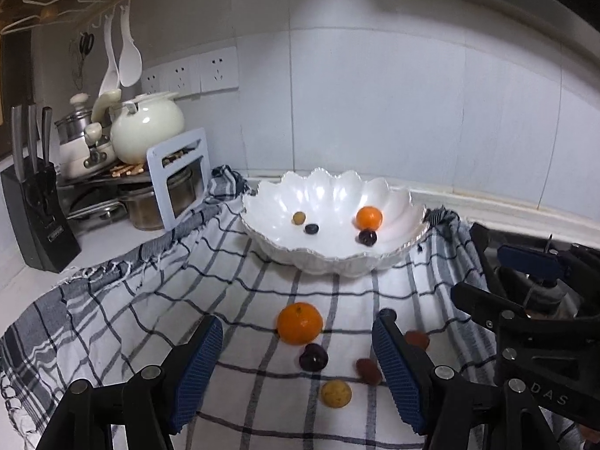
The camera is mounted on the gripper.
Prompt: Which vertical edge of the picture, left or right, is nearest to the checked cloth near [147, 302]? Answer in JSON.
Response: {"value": "left"}

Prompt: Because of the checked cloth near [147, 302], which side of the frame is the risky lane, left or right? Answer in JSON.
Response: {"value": "left"}

